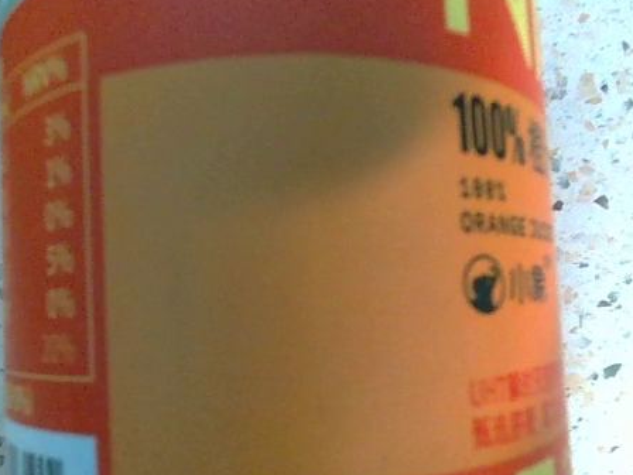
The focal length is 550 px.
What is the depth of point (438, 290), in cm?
4.7
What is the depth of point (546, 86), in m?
0.098
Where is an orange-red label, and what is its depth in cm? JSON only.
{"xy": [283, 283], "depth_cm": 4.4}
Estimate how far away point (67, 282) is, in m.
0.048
